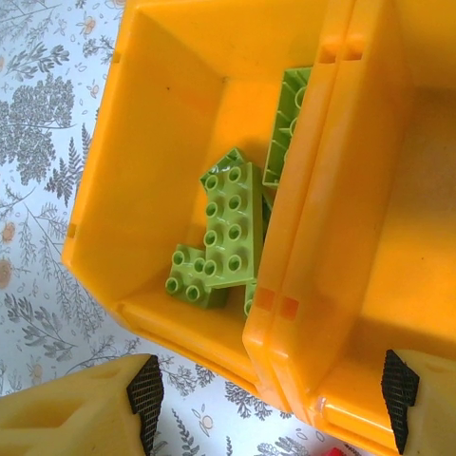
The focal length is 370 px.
Q1. In the picture, is moving to the orange container at x=430, y=244 from the centre a move towards or away from the left edge? Return JSON.
A1. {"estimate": "away from"}

Q2. Does the orange container at x=430, y=244 appear somewhere other than right of the photo's centre? Return JSON.
A2. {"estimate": "no"}

